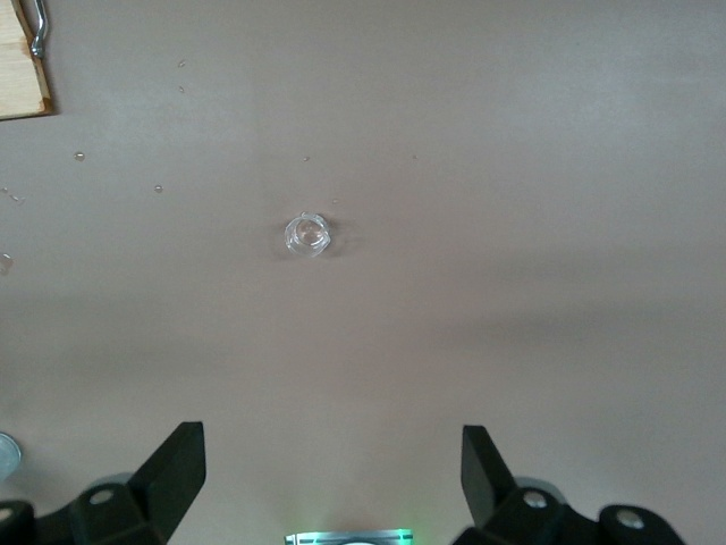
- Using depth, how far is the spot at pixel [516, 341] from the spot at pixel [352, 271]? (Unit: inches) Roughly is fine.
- About 10 inches.
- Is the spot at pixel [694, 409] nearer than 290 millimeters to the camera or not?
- No.
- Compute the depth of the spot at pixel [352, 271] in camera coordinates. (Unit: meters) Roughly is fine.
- About 0.57 meters.
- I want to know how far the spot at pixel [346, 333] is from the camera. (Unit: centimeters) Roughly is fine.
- About 59 centimeters.
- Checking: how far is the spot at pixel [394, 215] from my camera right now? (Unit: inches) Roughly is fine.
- About 22 inches.
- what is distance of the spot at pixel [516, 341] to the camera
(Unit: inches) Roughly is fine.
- About 23 inches.
